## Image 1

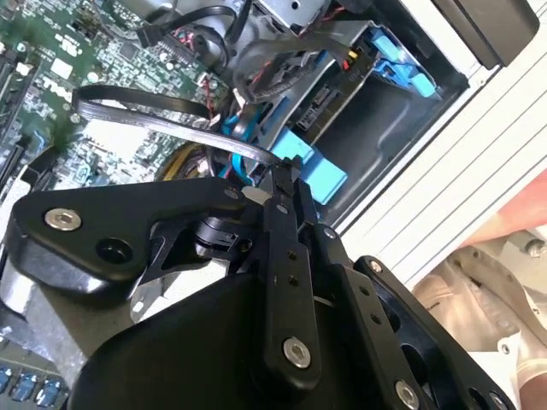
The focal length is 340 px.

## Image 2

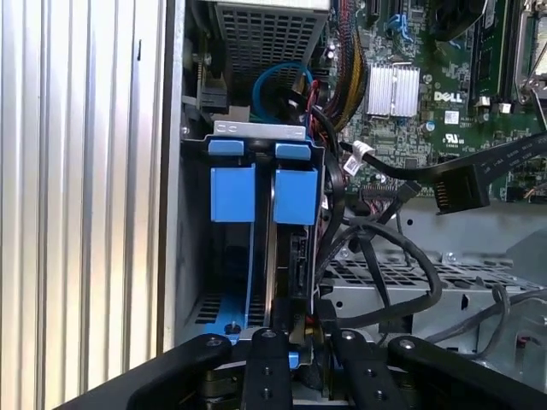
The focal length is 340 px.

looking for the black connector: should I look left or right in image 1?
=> left
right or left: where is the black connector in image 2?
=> right
